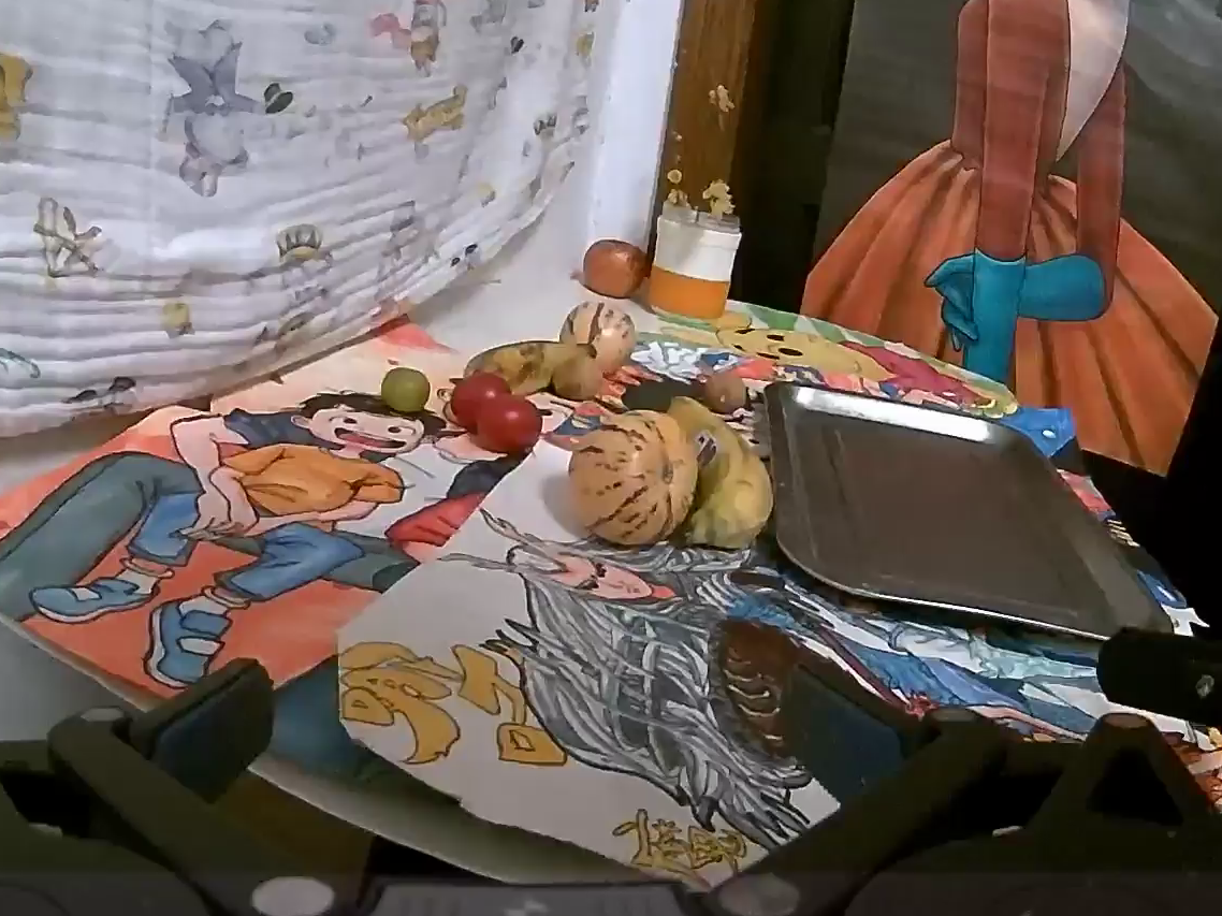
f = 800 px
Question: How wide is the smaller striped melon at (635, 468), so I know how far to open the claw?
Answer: Maybe 2.0 inches.

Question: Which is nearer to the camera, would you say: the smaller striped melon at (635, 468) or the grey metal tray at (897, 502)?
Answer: The smaller striped melon is closest.

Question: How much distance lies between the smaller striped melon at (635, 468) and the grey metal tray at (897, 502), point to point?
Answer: Around 7.9 inches, point to point.

